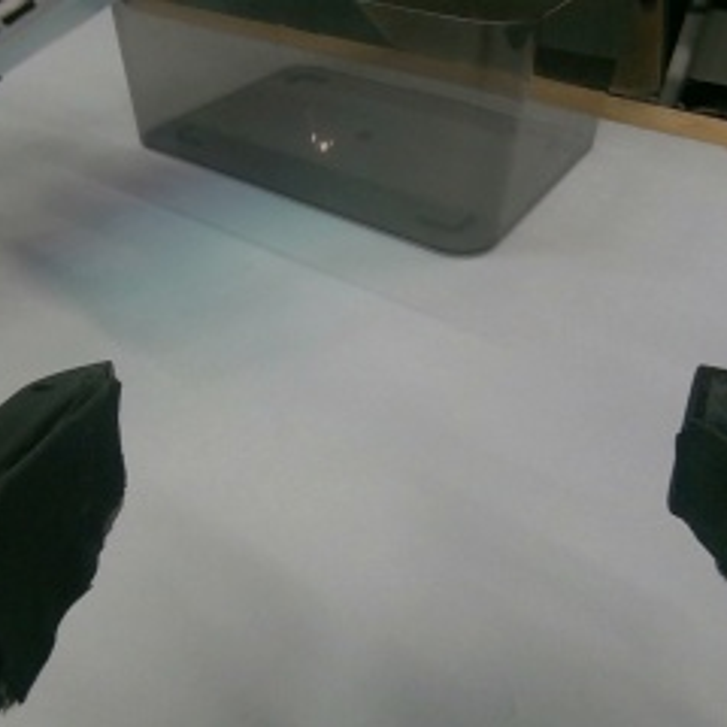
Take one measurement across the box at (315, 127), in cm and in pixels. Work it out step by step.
Actual size ~ 24.5 cm
Edge pixels: (140, 127), (592, 127)
Apparent size = 592 - 140 = 452 px
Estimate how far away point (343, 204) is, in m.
0.314
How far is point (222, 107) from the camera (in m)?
0.326
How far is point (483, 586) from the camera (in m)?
0.181
